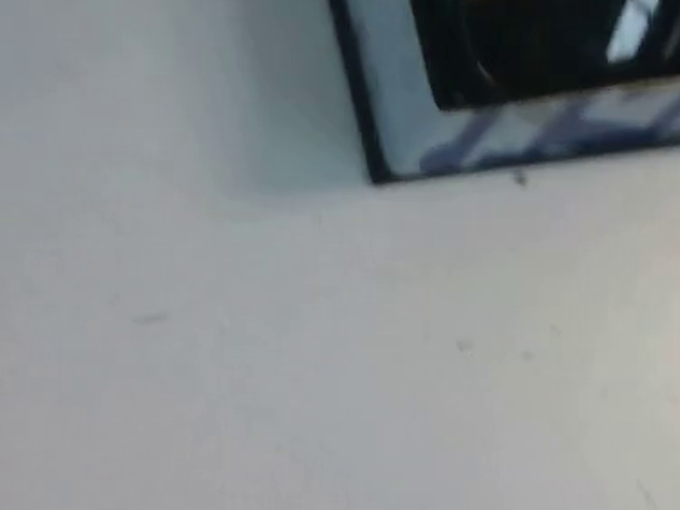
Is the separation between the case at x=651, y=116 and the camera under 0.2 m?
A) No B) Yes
A) No
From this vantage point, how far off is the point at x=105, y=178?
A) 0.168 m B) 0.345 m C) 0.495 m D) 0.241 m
D) 0.241 m
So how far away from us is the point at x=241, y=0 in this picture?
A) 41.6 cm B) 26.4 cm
B) 26.4 cm
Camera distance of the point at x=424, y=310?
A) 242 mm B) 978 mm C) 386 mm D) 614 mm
A) 242 mm
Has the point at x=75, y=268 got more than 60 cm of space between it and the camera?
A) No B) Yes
A) No
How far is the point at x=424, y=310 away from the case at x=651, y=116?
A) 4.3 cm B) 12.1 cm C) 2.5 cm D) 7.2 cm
D) 7.2 cm
